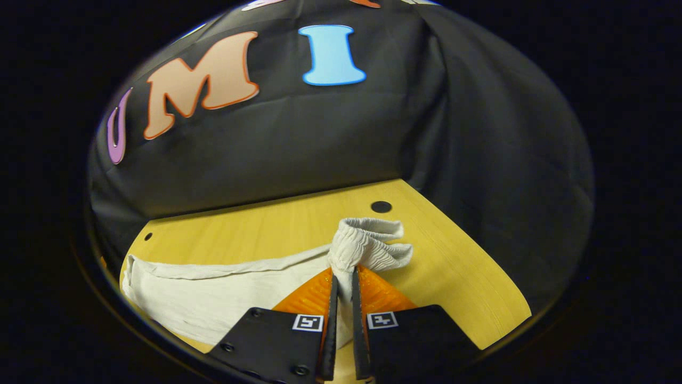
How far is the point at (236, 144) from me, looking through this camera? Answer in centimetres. Approx. 39 cm.
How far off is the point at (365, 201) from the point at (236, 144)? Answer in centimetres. Approx. 44 cm.
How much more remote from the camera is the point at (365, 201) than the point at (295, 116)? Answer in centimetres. Approx. 16 cm.
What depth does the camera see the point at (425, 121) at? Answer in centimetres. Approx. 57 cm.
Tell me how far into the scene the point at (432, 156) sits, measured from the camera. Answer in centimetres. Approx. 65 cm.
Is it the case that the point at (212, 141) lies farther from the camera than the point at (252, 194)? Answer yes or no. No.
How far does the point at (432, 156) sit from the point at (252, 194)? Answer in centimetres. Approx. 73 cm.
